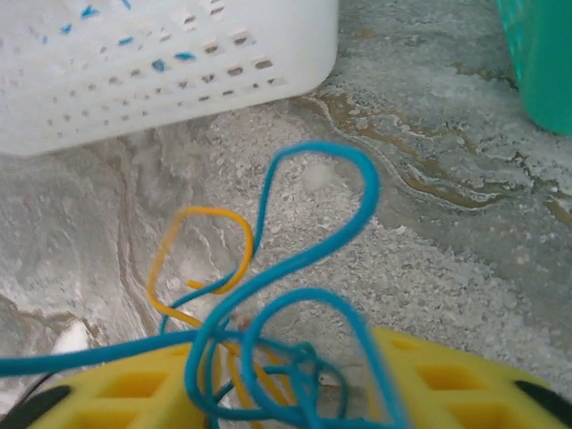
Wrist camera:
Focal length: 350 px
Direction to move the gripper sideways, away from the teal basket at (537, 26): left.
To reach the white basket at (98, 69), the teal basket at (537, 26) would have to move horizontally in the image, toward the left.
